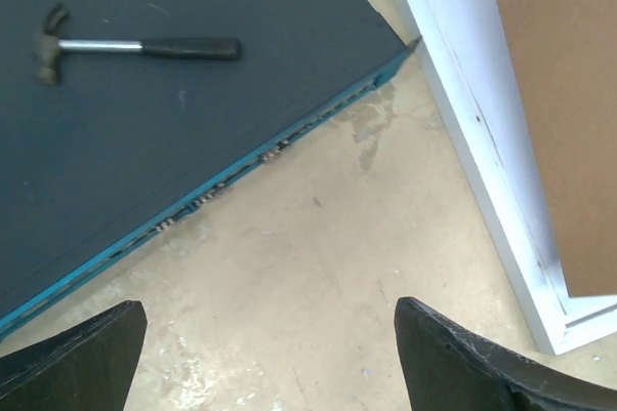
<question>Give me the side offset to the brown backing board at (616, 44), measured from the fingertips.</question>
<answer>right by 23 centimetres</answer>
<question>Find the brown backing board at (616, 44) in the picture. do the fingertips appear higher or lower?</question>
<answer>lower</answer>
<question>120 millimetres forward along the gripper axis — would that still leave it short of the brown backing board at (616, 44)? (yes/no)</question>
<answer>yes</answer>
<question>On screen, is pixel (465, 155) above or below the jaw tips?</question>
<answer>above</answer>
